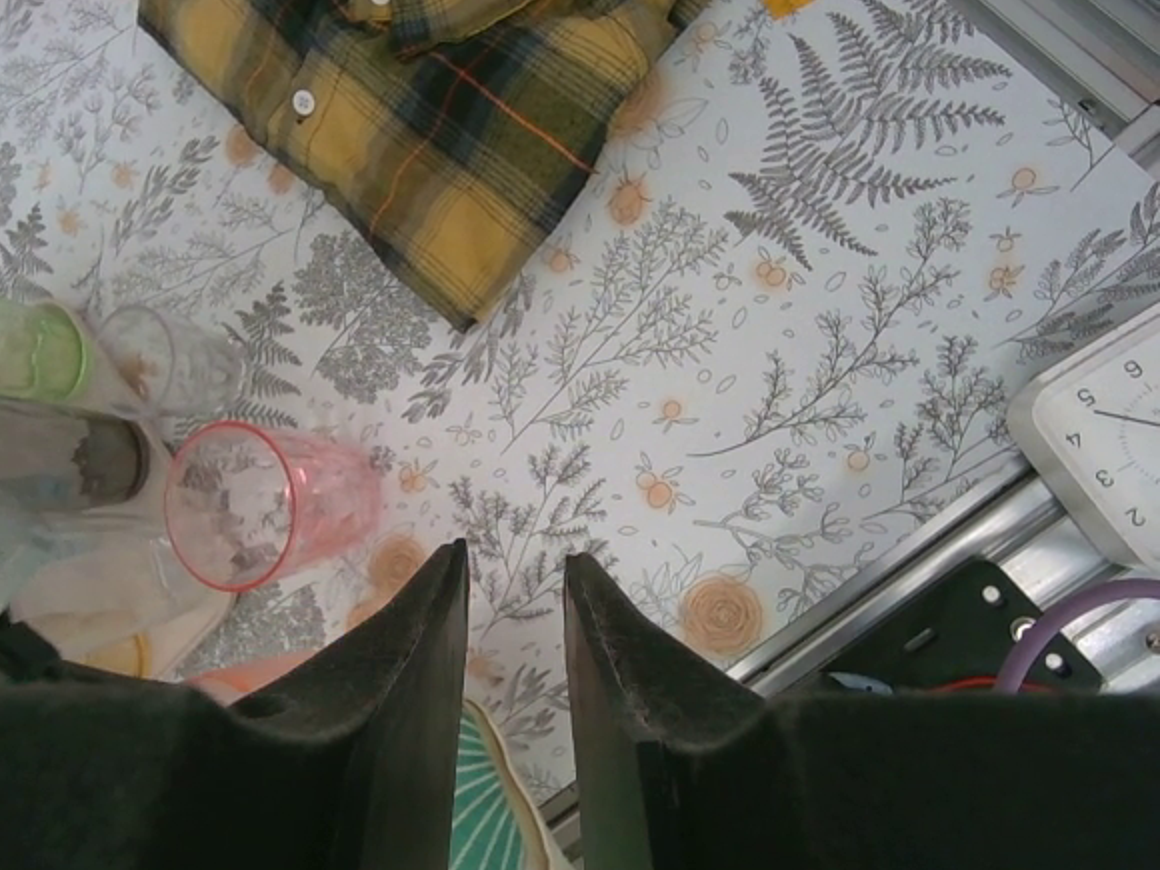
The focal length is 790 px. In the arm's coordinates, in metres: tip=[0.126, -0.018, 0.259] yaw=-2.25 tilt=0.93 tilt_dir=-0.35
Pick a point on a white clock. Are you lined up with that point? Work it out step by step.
White clock: pixel (1101, 409)
Where the gripper would land, going straight down: (728, 503)
Offset right in the picture ≈ 0.143 m
Offset up in the picture ≈ 0.041 m
Picture right, in the arm's axes = (cos(yaw), sin(yaw)) = (cos(-2.25), sin(-2.25)) = (-0.628, -0.778)
Picture up, in the arm's axes = (-sin(yaw), cos(yaw)) = (0.778, -0.628)
Move = offset right × picture right + offset up × picture up = 0.143 × (-0.628, -0.778) + 0.041 × (0.778, -0.628) = (-0.058, -0.137) m
Goal = tip + move = (0.126, -0.018) + (-0.058, -0.137) = (0.068, -0.155) m
Length of the move = √((-0.058)² + (-0.137)²) = 0.149 m
Lined up (within 0.02 m)? 0.149 ≥ 0.02, so no
